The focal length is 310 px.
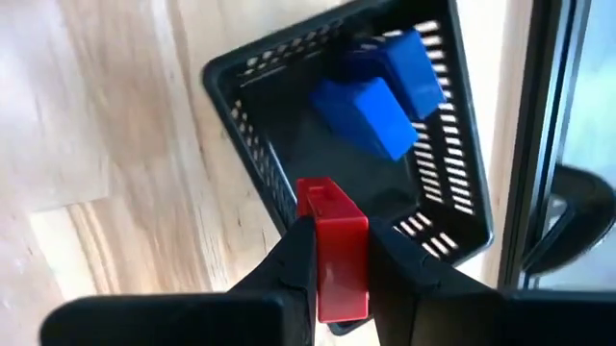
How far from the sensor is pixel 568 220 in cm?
25.4

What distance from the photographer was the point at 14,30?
132 millimetres

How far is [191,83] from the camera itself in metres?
0.159

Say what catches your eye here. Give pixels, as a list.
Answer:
- black mesh basket [252,144]

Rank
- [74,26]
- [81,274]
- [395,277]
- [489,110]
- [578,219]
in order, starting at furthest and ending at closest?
1. [578,219]
2. [489,110]
3. [81,274]
4. [74,26]
5. [395,277]

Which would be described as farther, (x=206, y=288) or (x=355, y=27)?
(x=206, y=288)

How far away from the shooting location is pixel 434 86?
13.4 cm

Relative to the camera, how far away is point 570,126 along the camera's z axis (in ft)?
0.867

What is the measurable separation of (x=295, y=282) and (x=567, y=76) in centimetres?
24.6

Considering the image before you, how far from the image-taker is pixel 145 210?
0.172 m

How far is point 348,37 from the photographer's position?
0.517 feet

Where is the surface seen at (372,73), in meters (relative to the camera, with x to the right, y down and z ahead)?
(0.025, -0.044, 0.137)

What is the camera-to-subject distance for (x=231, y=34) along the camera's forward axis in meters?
0.159

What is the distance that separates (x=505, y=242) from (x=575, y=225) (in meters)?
0.052

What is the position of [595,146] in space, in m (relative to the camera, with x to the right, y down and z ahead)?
(0.260, -0.024, 0.286)

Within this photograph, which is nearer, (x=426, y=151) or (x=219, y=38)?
(x=219, y=38)

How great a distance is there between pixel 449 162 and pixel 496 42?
9.8 centimetres

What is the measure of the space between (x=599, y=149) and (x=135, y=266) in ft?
1.294
